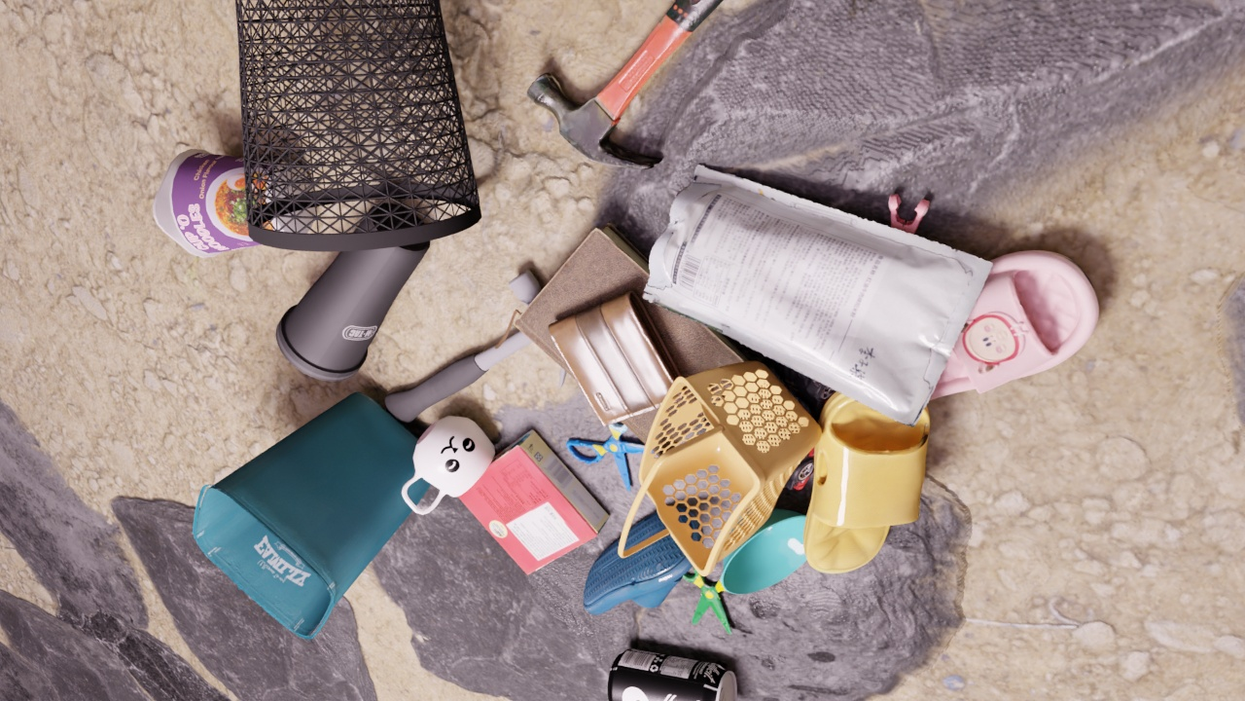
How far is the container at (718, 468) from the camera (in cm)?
81.8
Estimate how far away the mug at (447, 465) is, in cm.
105.5
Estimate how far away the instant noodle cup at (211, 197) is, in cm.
99.1
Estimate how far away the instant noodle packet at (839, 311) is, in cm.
77.0
